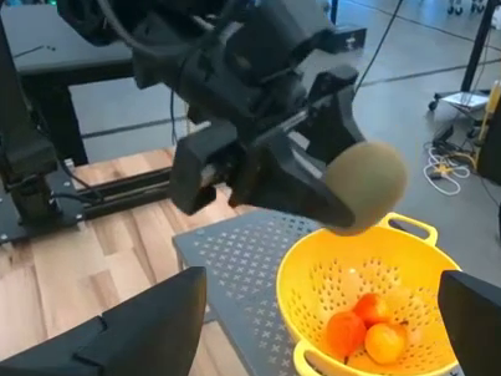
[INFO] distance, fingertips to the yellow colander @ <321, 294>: 259 mm
